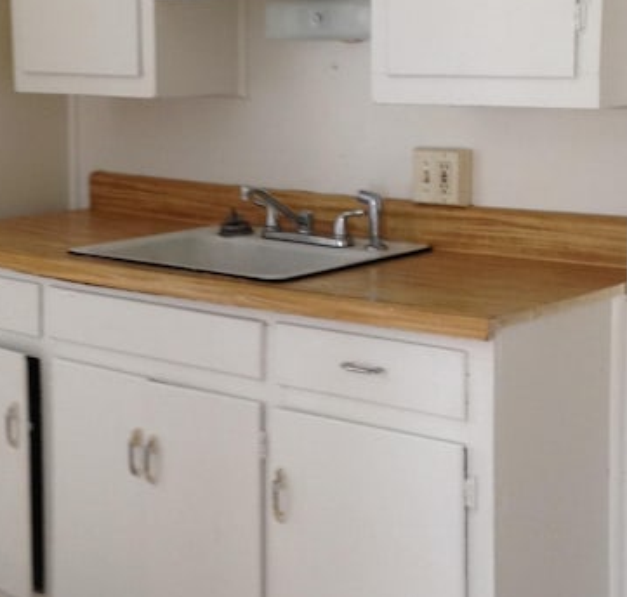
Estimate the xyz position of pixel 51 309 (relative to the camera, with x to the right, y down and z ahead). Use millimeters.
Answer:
(-530, 23, 2659)

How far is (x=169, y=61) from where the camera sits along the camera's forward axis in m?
2.86

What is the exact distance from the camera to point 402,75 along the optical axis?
2379mm

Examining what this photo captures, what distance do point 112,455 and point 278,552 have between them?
439 millimetres

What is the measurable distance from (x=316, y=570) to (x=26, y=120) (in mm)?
1570

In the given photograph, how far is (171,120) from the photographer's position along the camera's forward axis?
323 centimetres

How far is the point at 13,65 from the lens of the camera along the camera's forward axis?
3245mm

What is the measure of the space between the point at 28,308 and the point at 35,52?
673 mm

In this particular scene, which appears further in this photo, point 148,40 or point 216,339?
point 148,40

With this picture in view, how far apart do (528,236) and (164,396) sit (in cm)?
77

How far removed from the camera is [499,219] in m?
2.61

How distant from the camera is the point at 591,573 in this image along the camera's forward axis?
7.59 feet

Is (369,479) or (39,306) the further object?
(39,306)

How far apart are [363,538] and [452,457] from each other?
0.24 metres

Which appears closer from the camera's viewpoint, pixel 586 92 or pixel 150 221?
pixel 586 92

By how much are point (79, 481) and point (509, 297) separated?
101 cm

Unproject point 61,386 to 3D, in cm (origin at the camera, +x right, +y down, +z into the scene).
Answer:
(-51, 18, 266)

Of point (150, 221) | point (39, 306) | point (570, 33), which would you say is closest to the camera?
point (570, 33)

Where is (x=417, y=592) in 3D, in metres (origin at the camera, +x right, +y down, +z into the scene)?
(0.17, 0.47, 2.15)

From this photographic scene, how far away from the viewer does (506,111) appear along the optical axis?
8.48ft

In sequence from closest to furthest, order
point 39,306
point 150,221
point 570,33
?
point 570,33, point 39,306, point 150,221

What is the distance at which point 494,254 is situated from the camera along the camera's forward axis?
262 cm

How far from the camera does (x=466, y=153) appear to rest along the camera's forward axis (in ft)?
8.70
